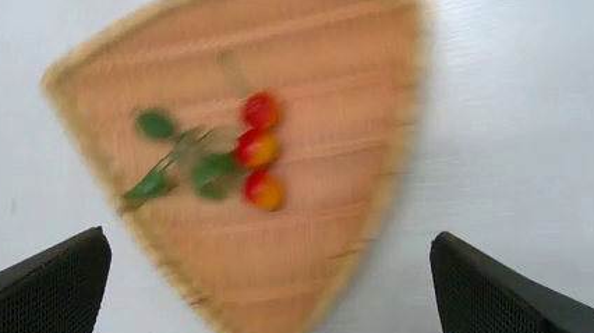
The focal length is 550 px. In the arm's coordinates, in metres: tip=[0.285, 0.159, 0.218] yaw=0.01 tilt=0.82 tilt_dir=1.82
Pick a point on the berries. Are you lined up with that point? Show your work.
Berries: pixel (255, 149)
Spot straight below the gripper: (357, 182)
Offset right in the image ≈ -0.064 m
Offset up in the image ≈ 0.019 m
Image right, in the arm's axes = (cos(yaw), sin(yaw)) = (cos(0.01), sin(0.01)) = (1.000, 0.010)
Image up, in the arm's axes = (-sin(yaw), cos(yaw)) = (-0.010, 1.000)
Move = offset right · image right + offset up · image up = -0.064 · (1.000, 0.010) + 0.019 · (-0.010, 1.000) = (-0.064, 0.018) m
Goal = tip + move = (0.285, 0.159) + (-0.064, 0.018) = (0.221, 0.177) m
Length of the move = √((-0.064)² + 0.018²) = 0.066 m
Lined up (within 0.02 m)? 0.066 ≥ 0.02, so no
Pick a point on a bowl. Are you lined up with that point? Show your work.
Bowl: pixel (264, 259)
Spot straight below the gripper: (357, 182)
Offset right in the image ≈ -0.058 m
Offset up in the image ≈ -0.051 m
Image right, in the arm's axes = (cos(yaw), sin(yaw)) = (cos(0.01), sin(0.01)) = (1.000, 0.010)
Image up, in the arm's axes = (-sin(yaw), cos(yaw)) = (-0.010, 1.000)
Move = offset right · image right + offset up · image up = -0.058 · (1.000, 0.010) + (-0.051) · (-0.010, 1.000) = (-0.057, -0.052) m
Goal = tip + move = (0.285, 0.159) + (-0.057, -0.052) = (0.228, 0.107) m
Length of the move = √((-0.057)² + (-0.052)²) = 0.077 m
Lined up (within 0.02 m)? 0.077 ≥ 0.02, so no
